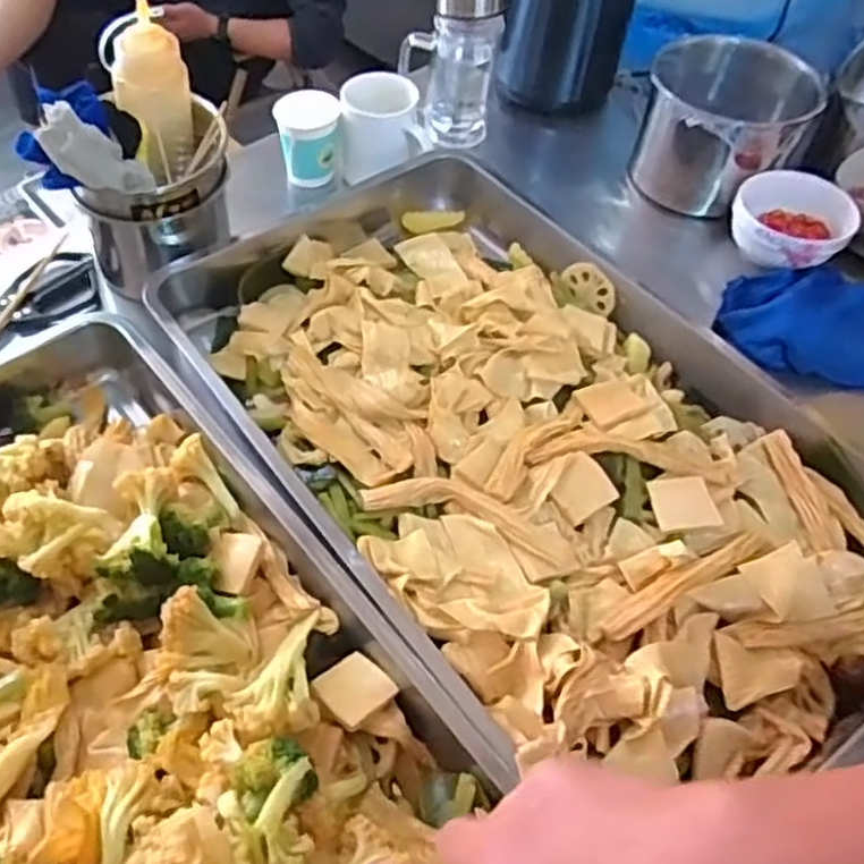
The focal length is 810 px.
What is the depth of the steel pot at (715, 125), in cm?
90.5
